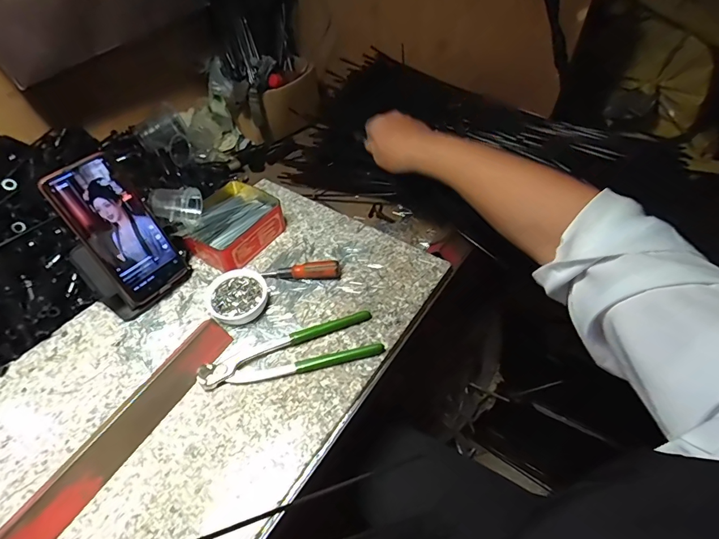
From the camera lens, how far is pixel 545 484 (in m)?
1.068

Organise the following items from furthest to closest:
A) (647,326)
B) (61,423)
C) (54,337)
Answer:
(54,337), (61,423), (647,326)

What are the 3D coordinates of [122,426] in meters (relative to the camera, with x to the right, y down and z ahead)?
(-0.232, 0.154, 0.396)

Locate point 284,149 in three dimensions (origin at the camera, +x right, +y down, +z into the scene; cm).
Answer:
(-14.5, -23.1, 78.1)

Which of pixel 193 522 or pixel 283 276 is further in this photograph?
pixel 283 276

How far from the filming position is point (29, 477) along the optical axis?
1.275 feet

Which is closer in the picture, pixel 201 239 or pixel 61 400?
pixel 61 400

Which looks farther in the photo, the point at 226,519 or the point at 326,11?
the point at 326,11

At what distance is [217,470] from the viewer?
385 mm

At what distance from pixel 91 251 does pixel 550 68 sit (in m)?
0.660

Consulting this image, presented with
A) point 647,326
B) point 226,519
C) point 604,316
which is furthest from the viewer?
point 226,519

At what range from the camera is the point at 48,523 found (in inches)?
13.94

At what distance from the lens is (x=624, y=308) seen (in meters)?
0.280

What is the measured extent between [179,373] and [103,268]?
0.509 ft

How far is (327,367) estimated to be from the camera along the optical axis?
452mm

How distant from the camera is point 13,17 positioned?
47.2 cm

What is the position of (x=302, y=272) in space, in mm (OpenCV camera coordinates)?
(-75, 4, 527)

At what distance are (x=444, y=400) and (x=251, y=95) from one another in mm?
758

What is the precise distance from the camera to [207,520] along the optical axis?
0.358 metres

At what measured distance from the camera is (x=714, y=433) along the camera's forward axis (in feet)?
0.678

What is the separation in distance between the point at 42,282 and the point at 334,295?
0.356m

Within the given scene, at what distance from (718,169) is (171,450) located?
1.000 metres

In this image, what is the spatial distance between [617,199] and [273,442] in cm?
37.9
